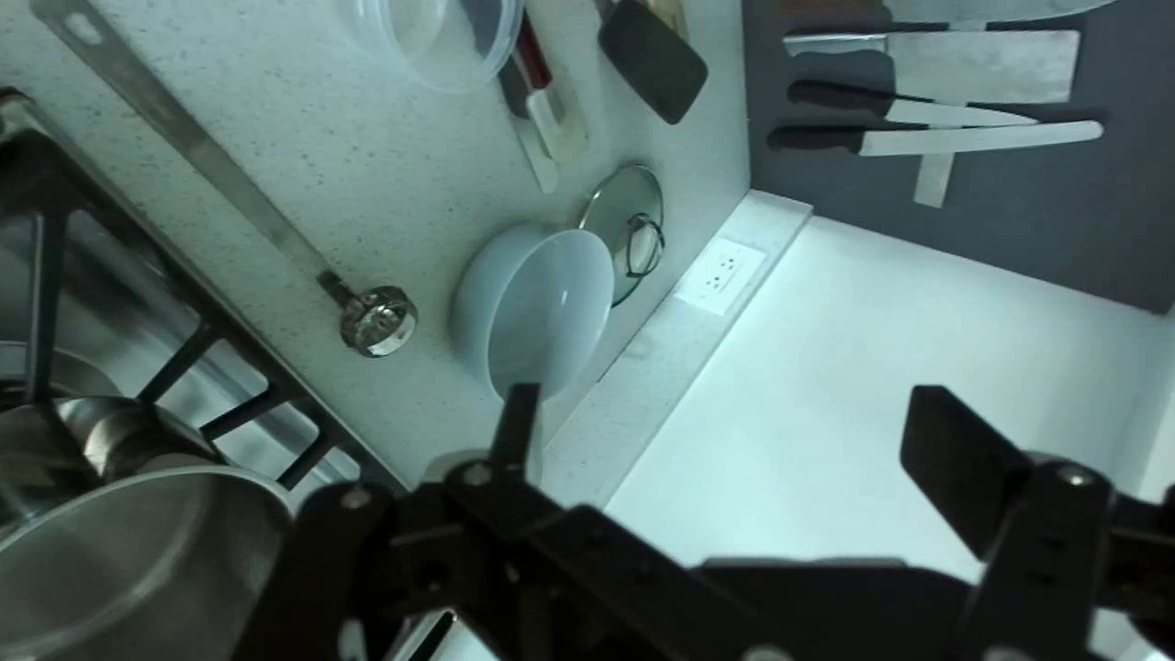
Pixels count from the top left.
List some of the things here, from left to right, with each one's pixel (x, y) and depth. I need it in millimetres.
- stainless steel pot: [52, 454], 313 mm
- gas stove: [95, 299], 368 mm
- stainless steel pot: [170, 565], 379 mm
- metal ladle: [376, 321], 499 mm
- white bowl: [533, 306], 687 mm
- black spatula: [658, 64], 639 mm
- white electrical outlet: [724, 269], 946 mm
- black handled knife: [858, 140], 835 mm
- black handled knife: [890, 107], 780 mm
- metal cleaver: [1037, 66], 655 mm

